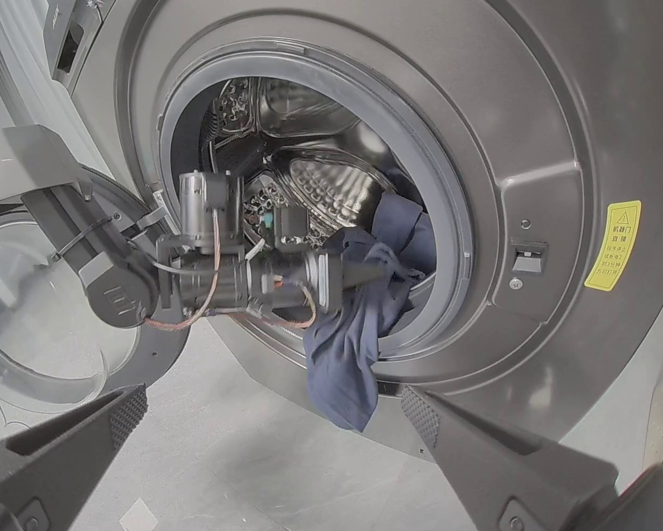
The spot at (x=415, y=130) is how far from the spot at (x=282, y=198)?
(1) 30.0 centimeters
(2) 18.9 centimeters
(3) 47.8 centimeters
3
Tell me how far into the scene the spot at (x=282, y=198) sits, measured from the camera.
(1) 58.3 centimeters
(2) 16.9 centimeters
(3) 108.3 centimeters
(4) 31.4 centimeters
1
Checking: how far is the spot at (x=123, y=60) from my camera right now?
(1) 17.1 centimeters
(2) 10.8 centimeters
1
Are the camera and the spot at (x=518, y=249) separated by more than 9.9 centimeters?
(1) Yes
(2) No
1
